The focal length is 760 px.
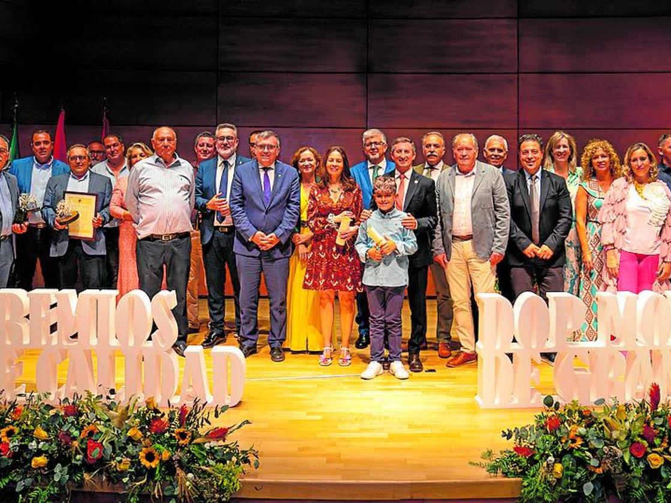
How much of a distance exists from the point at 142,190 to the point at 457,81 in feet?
13.6

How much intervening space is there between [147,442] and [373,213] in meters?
2.29

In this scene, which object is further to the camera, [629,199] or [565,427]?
[629,199]

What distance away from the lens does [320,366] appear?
5093mm

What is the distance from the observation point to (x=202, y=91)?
321 inches

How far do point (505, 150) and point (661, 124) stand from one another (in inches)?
145

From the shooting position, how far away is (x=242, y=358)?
3.92 meters

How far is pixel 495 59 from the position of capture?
318 inches

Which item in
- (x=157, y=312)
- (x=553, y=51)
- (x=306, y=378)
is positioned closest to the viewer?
(x=157, y=312)

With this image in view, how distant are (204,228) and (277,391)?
1678 mm

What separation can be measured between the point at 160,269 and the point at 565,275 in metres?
2.85

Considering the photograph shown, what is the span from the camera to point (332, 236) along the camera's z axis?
5148mm

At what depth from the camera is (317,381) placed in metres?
4.69

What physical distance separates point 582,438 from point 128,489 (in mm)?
1823

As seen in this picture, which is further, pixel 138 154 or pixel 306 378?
pixel 138 154

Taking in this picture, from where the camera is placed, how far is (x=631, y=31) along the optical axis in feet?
26.3

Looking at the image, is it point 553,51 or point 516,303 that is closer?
point 516,303

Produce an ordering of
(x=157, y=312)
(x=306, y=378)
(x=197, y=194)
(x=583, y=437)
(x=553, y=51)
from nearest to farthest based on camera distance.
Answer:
1. (x=583, y=437)
2. (x=157, y=312)
3. (x=306, y=378)
4. (x=197, y=194)
5. (x=553, y=51)

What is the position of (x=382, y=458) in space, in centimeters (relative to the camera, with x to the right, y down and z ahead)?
(20, 90, 331)

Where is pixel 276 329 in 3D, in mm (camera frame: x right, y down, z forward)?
(-414, 544, 5342)

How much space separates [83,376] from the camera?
4040 mm

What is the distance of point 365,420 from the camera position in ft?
12.7

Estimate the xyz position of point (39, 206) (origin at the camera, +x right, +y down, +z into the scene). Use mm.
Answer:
(-2268, -347, 5839)
